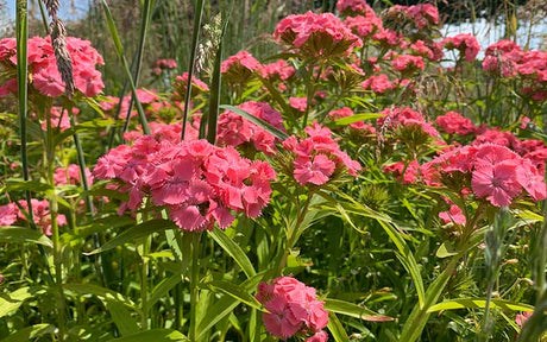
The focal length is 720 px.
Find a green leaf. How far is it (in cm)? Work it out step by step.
Position in the image: (479, 305)
Endpoints: (431, 306), (533, 306)
Size in pixels = 533 - 431 = 102 px
Real size: about 5.4 cm
Distance = focal length * real size / size in pixels = 720 * 5.4 / 102 = 38.1 cm
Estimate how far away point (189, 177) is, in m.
0.349
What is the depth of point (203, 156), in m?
0.357
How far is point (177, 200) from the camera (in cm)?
34.1
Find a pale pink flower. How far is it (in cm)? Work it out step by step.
Position in the image: (496, 182)
Endpoints: (472, 177), (521, 188)
Size in pixels = sqrt((521 - 472)^2 + (188 - 177)^2) = 50 px
Real size: about 2.7 cm
Distance = focal length * real size / size in pixels = 720 * 2.7 / 50 = 38.9 cm
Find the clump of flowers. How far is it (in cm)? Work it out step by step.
Position in the image: (189, 179)
Endpoints: (96, 165), (270, 194)
Size in pixels = sqrt((270 - 96)^2 + (194 - 165)^2) = 176 px
Real size: about 8.7 cm
Distance = focal length * real size / size in pixels = 720 * 8.7 / 176 = 35.6 cm
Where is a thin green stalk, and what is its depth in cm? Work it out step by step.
Position in the image: (144, 283)
Endpoints: (144, 329), (145, 238)
Size in pixels = sqrt((145 - 144)^2 + (329 - 238)^2) = 91 px
Real size: about 5.4 cm
Distance = focal length * real size / size in pixels = 720 * 5.4 / 91 = 42.7 cm
